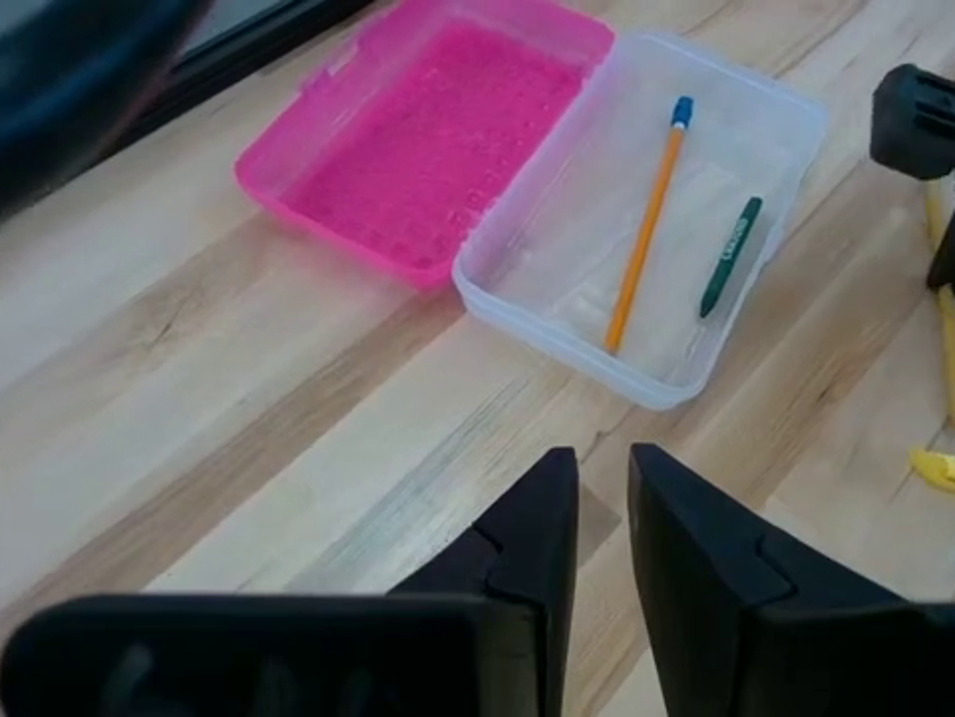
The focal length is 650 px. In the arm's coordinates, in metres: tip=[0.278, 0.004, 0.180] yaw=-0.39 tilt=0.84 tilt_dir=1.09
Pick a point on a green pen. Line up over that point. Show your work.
Green pen: pixel (749, 218)
Spot straight below the gripper: (529, 615)
Offset right in the image ≈ 0.121 m
Offset up in the image ≈ 0.211 m
Image right, in the arm's axes = (cos(yaw), sin(yaw)) = (cos(-0.39), sin(-0.39)) = (0.925, -0.380)
Image up, in the arm's axes = (-sin(yaw), cos(yaw)) = (0.380, 0.925)
Move = offset right * image right + offset up * image up = 0.121 * (0.925, -0.380) + 0.211 * (0.380, 0.925) = (0.192, 0.149) m
New position = tip + move = (0.278, 0.004) + (0.192, 0.149) = (0.470, 0.153) m
Distance to move = sqrt(0.192^2 + 0.149^2) = 0.243 m
Lined up before moving (within 0.02 m)? 0.243 >= 0.02, so no
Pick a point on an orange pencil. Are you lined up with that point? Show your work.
Orange pencil: pixel (683, 116)
Spot straight below the gripper: (529, 615)
Offset right in the image ≈ 0.090 m
Offset up in the image ≈ 0.287 m
Image right, in the arm's axes = (cos(yaw), sin(yaw)) = (cos(-0.39), sin(-0.39)) = (0.925, -0.380)
Image up, in the arm's axes = (-sin(yaw), cos(yaw)) = (0.380, 0.925)
Move = offset right * image right + offset up * image up = 0.090 * (0.925, -0.380) + 0.287 * (0.380, 0.925) = (0.192, 0.231) m
New position = tip + move = (0.278, 0.004) + (0.192, 0.231) = (0.470, 0.235) m
Distance to move = sqrt(0.192^2 + 0.231^2) = 0.300 m
Lined up (within 0.02 m)? 0.300 >= 0.02, so no
